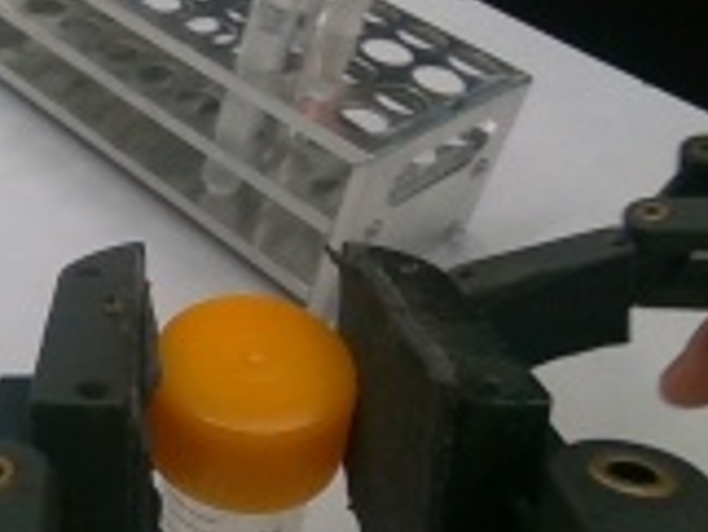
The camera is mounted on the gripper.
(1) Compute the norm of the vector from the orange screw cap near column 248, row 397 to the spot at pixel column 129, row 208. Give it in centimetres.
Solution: About 29.5 centimetres.
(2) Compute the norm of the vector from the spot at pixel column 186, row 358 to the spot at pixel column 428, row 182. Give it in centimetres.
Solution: About 26.3 centimetres.
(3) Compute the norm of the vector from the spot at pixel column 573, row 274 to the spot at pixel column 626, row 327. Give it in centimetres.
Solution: About 1.8 centimetres.
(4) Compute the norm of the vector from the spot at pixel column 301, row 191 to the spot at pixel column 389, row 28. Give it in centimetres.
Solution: About 8.7 centimetres.
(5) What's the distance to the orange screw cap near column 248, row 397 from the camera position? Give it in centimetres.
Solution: About 9.3 centimetres.
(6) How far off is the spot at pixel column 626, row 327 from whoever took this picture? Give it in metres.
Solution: About 0.196 metres.
